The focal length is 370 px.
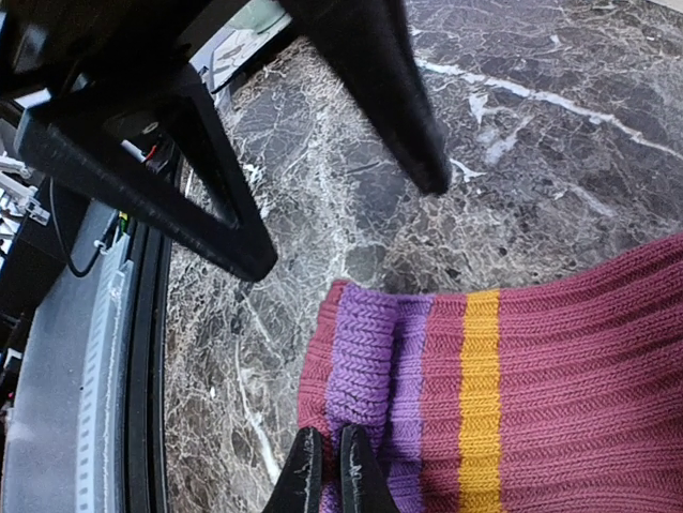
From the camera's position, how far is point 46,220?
0.463 metres

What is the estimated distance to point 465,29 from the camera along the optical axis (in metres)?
0.170

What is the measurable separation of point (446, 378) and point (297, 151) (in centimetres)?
15.4

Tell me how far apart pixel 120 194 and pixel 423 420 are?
0.309 ft

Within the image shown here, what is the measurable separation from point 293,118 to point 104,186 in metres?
0.171

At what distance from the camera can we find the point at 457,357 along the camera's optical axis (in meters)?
0.090

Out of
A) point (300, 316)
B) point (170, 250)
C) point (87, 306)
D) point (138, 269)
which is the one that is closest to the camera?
point (300, 316)

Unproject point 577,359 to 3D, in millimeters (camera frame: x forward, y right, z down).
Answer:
(73, 57, 24)

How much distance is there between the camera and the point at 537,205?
0.105 m

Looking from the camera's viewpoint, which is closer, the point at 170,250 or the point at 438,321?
the point at 438,321

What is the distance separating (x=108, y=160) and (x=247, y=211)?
0.044 m

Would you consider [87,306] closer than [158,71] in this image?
No

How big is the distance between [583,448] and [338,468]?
60mm

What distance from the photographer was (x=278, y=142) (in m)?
0.221

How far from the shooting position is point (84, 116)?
7.1 centimetres

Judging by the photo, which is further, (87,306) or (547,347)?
(87,306)

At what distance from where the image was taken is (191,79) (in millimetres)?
107

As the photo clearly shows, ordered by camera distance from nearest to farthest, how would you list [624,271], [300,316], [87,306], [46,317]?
[624,271]
[300,316]
[87,306]
[46,317]

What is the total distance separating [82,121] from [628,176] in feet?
0.506

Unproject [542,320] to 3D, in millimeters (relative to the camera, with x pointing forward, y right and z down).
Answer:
(83, 51, 16)

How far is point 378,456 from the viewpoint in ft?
0.292

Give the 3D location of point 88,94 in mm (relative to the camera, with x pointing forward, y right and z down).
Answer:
(73, -65, -42)

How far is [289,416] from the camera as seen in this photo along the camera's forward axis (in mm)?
120
